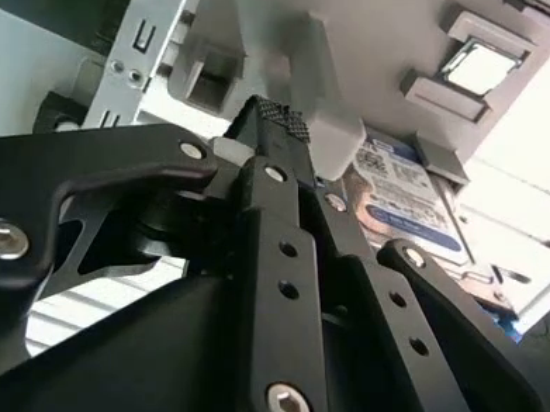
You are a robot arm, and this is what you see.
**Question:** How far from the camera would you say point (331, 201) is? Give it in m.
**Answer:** 0.129 metres

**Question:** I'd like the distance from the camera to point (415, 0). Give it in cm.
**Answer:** 33.9 centimetres

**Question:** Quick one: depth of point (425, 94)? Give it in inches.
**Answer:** 14.5 inches

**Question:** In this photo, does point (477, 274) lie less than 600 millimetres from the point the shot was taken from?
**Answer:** yes

